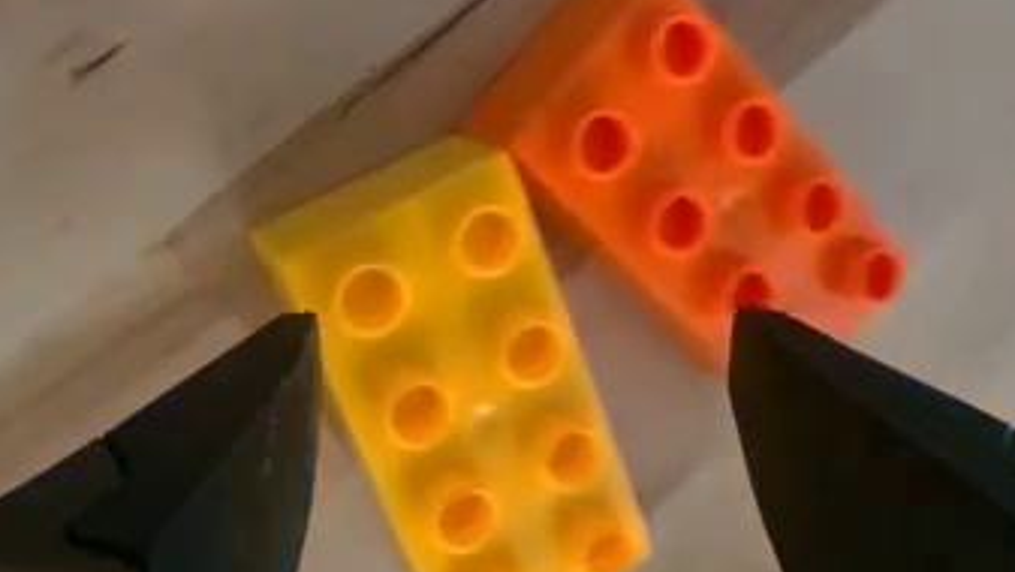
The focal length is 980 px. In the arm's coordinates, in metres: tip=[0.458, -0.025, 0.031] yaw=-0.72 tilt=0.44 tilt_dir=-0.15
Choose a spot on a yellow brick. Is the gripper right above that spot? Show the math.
Yellow brick: at (471, 389)
Where the gripper would land: (479, 315)
Offset right in the image ≈ -0.001 m
Offset up in the image ≈ -0.010 m
Image right, in the arm's axes = (cos(yaw), sin(yaw)) = (cos(-0.72), sin(-0.72)) = (0.752, -0.659)
Image up, in the arm's axes = (-sin(yaw), cos(yaw)) = (0.659, 0.752)
Move = offset right × image right + offset up × image up = -0.001 × (0.752, -0.659) + (-0.010) × (0.659, 0.752) = (-0.007, -0.007) m
New position = tip + move = (0.458, -0.025) + (-0.007, -0.007) = (0.451, -0.032) m
Distance to move = √((-0.007)² + (-0.007)²) = 0.010 m
Lined up (within 0.02 m)? 0.010 < 0.02, so yes
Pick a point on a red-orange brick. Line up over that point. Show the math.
Red-orange brick: at (697, 158)
Where the gripper would land: (479, 315)
Offset right in the image ≈ 0.032 m
Offset up in the image ≈ 0.019 m
Image right, in the arm's axes = (cos(yaw), sin(yaw)) = (cos(-0.72), sin(-0.72)) = (0.752, -0.659)
Image up, in the arm's axes = (-sin(yaw), cos(yaw)) = (0.659, 0.752)
Move = offset right × image right + offset up × image up = 0.032 × (0.752, -0.659) + 0.019 × (0.659, 0.752) = (0.037, -0.007) m
New position = tip + move = (0.458, -0.025) + (0.037, -0.007) = (0.495, -0.032) m
Distance to move = √(0.037² + (-0.007)²) = 0.038 m
Lined up before moving (within 0.02 m)? 0.038 ≥ 0.02, so no
